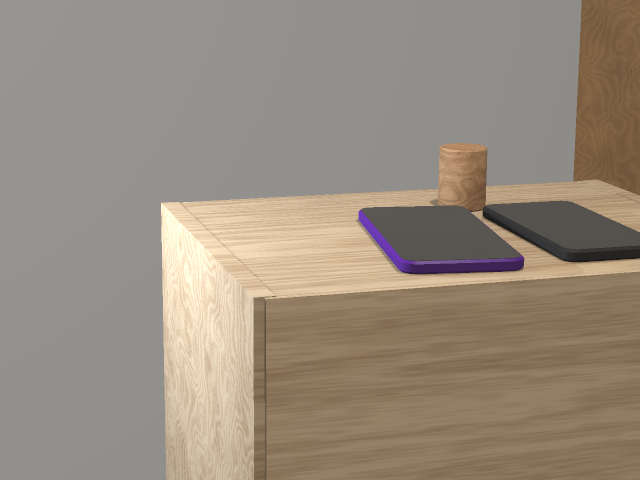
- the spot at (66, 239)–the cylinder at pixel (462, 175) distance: 255cm
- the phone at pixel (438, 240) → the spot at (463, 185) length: 13cm
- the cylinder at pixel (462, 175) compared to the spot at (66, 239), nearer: The cylinder at pixel (462, 175)
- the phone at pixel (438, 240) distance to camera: 91cm
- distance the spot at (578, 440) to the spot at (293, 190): 280cm
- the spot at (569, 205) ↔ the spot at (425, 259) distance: 20cm
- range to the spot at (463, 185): 103cm
